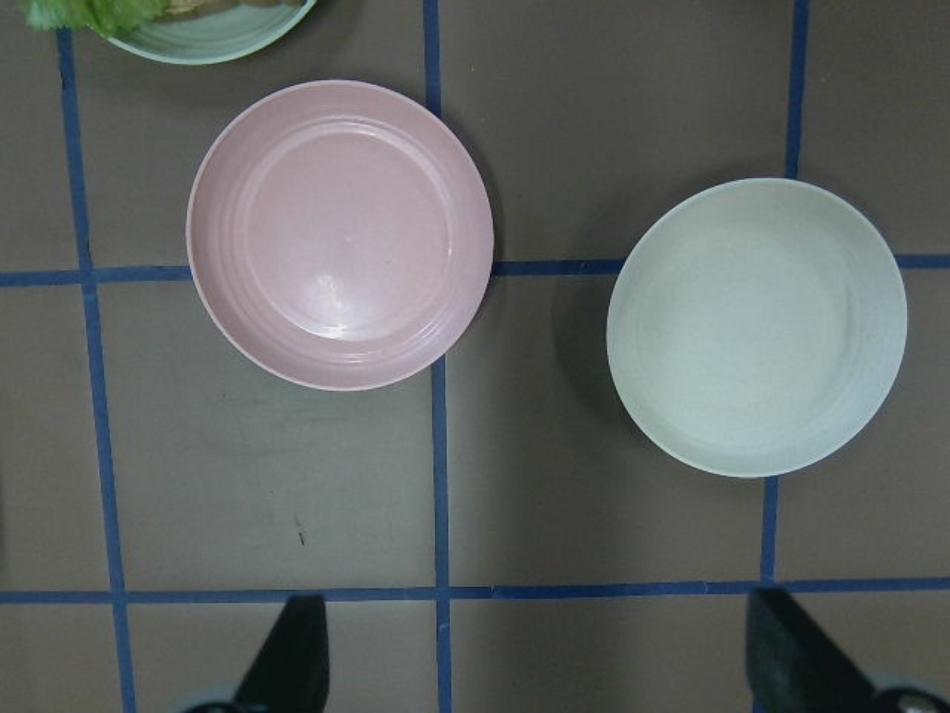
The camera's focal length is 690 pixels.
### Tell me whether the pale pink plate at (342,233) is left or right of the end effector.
Left.

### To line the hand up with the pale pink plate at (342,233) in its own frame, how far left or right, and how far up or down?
Left by 10.9 cm, then up by 10.7 cm.

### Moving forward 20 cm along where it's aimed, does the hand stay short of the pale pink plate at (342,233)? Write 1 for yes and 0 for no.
1

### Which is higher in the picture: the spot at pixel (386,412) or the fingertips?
The spot at pixel (386,412).

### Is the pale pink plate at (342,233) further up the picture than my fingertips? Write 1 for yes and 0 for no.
1.

